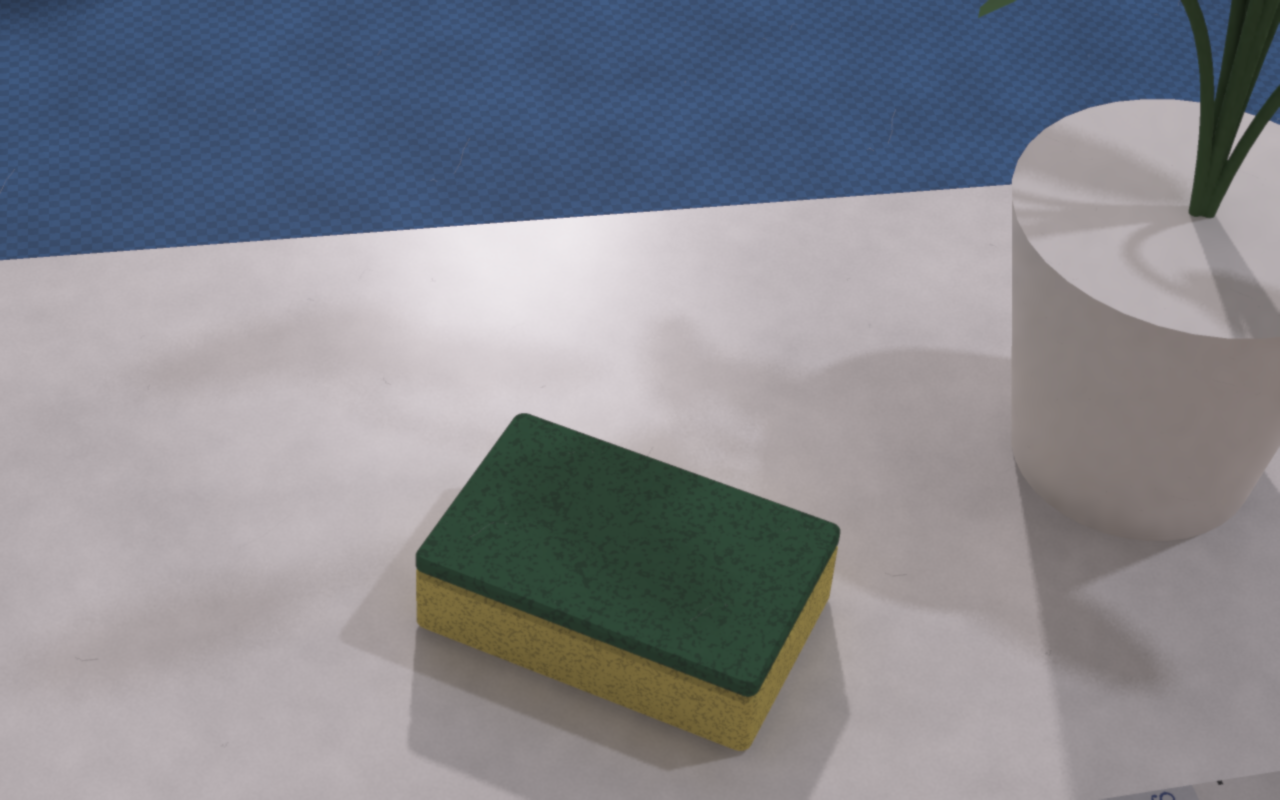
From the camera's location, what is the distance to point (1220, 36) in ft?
6.83

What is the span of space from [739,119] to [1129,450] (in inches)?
50.86

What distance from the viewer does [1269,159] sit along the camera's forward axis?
0.70 metres

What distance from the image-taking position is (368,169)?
187.2 centimetres

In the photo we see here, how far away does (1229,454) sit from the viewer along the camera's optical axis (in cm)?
68.4

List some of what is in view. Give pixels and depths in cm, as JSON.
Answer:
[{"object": "sponge", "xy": [627, 578], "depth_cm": 65.2}]

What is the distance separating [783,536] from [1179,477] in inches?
4.86

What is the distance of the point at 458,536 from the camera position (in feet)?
2.17

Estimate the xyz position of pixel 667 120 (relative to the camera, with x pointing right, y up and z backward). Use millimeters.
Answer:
(23, 236, -1943)

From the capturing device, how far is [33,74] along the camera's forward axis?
6.365 ft

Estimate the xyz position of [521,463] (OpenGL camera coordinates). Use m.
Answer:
(-0.035, -0.019, -0.683)

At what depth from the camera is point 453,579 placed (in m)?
0.65

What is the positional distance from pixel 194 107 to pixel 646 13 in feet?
1.36

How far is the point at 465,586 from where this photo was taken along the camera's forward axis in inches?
25.65

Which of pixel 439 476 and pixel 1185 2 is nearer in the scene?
pixel 1185 2

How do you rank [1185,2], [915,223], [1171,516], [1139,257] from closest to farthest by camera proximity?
[1185,2]
[1139,257]
[1171,516]
[915,223]

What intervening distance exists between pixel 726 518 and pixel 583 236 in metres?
0.17
